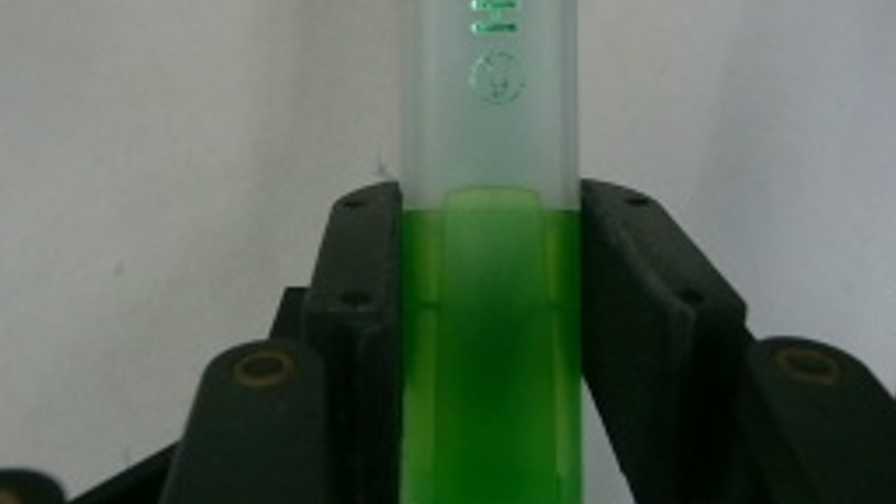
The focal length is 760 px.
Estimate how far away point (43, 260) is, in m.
0.126
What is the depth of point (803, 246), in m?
0.149
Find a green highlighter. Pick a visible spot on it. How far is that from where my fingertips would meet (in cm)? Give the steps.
Where the fingertips would meet: pixel (491, 243), depth ≈ 11.4 cm
Green highlighter: pixel (491, 306), depth ≈ 8.4 cm
Forward = object depth − fingertip depth = 8.4 − 11.4 = -3.0 cm
Right of the fingertips ≈ -0.2 cm
Down from the fingertips ≈ 0.5 cm
Straight-line distance = √(forward² + right² + down²) = √((-3.0)² + (-0.2)² + 0.5²) = 3.0 cm
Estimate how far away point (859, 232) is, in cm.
15.2
